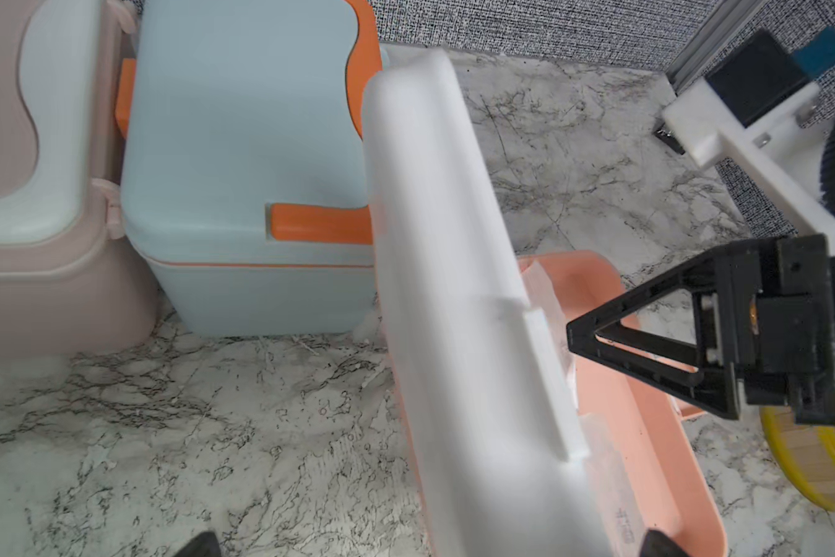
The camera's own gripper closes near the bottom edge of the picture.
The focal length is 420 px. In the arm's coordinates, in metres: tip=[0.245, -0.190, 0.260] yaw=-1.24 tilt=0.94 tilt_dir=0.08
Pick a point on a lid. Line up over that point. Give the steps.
Lid: pixel (244, 139)
Where the gripper would land: (315, 528)
Gap right in the image ≈ -0.073 m
Gap up in the image ≈ 0.189 m
Image right, in the arm's axes = (cos(yaw), sin(yaw)) = (cos(-1.24), sin(-1.24)) = (0.325, -0.946)
Image up, in the arm's axes = (-sin(yaw), cos(yaw)) = (0.946, 0.325)
Move = gap right · image right + gap up · image up = -0.073 · (0.325, -0.946) + 0.189 · (0.946, 0.325) = (0.155, 0.130) m
New position = tip + move = (0.245, -0.190) + (0.155, 0.130) = (0.400, -0.060) m
Distance to move = √(0.155² + 0.130²) = 0.202 m
Lined up already (within 0.02 m)? 0.202 ≥ 0.02, so no
